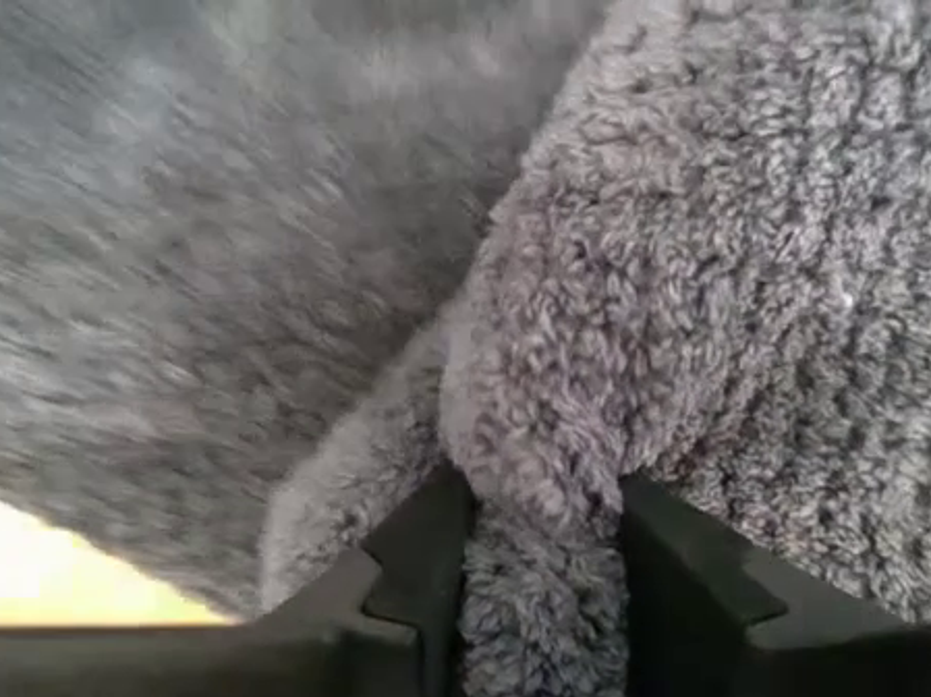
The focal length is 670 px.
Tell me how the hand must move, in its own frame, to be at the cloth at x=786, y=310. No need to be exact. 44 mm to the right, 27 mm up, 17 mm forward
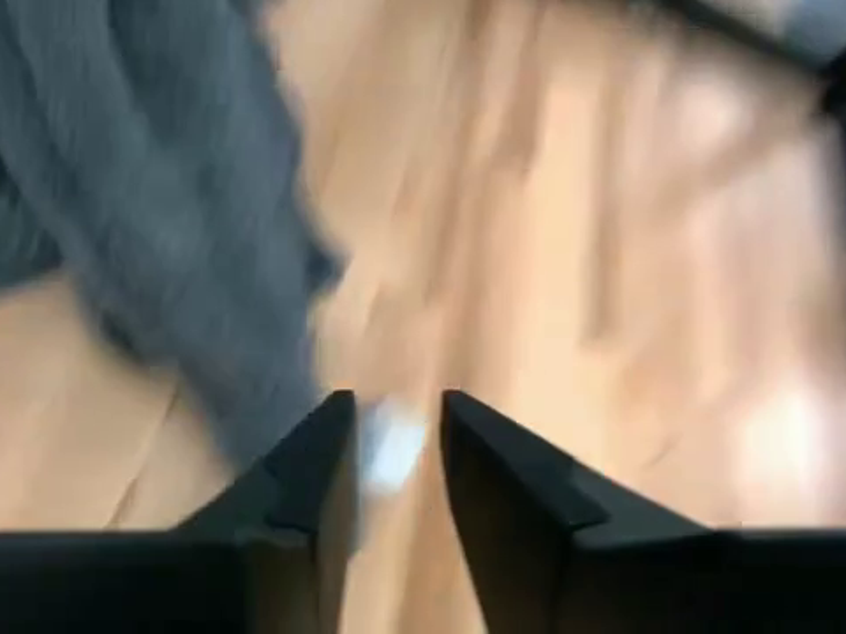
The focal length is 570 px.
Tell me how the hand must move, in its own frame, to be at the cloth at x=27, y=138. No need to be exact. 130 mm to the left, 48 mm up, 122 mm forward
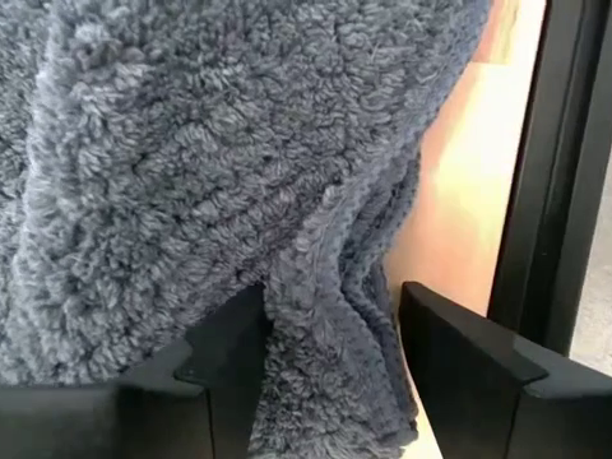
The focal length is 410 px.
Tell me how the hand must move, in its own frame, to be at the cloth at x=153, y=151. No need to be exact. 46 mm to the left, 40 mm up, 4 mm forward
